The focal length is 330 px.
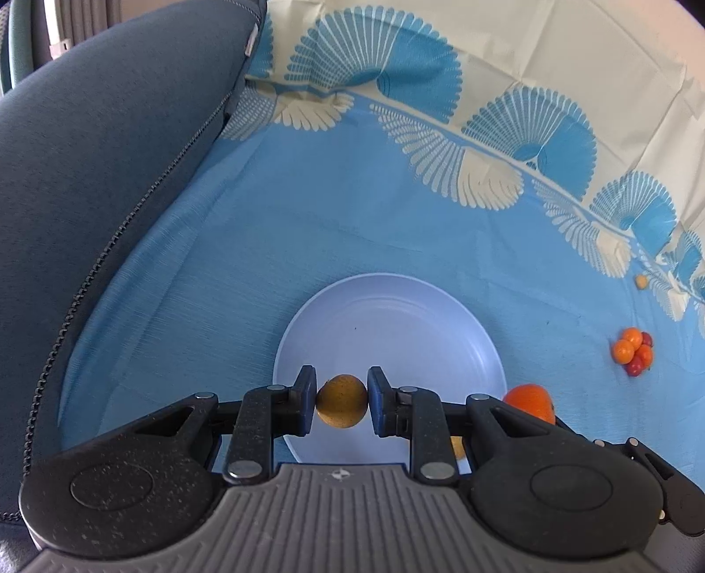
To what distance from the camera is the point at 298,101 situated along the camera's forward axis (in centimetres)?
40.6

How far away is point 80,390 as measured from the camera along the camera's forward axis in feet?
0.616

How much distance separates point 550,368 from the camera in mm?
305

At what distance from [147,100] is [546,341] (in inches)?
18.74

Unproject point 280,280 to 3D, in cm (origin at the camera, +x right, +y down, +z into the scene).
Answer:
(-5.6, -1.3, 28.2)

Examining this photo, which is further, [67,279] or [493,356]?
[493,356]

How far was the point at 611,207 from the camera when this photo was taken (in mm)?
469

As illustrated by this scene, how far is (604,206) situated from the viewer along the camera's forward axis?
1.548 feet

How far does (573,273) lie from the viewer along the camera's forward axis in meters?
0.390

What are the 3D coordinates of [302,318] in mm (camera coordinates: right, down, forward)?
(-31, 17, 246)

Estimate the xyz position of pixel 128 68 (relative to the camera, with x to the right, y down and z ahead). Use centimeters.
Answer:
(-19.4, -20.3, 19.1)

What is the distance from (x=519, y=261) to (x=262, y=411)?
38.1 cm

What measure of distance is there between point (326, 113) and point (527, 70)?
318 mm

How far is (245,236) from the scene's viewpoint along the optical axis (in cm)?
29.4

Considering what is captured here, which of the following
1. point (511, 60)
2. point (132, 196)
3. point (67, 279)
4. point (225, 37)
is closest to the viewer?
point (67, 279)

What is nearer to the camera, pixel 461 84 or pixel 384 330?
pixel 384 330

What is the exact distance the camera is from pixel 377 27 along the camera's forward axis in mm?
338

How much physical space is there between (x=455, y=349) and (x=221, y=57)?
42.2 centimetres

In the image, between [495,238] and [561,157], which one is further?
[561,157]

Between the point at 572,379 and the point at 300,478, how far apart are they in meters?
0.373

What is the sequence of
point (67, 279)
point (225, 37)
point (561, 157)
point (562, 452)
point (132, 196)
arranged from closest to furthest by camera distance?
point (562, 452) < point (67, 279) < point (132, 196) < point (225, 37) < point (561, 157)

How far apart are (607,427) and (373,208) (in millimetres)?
393

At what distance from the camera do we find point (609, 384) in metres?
0.313
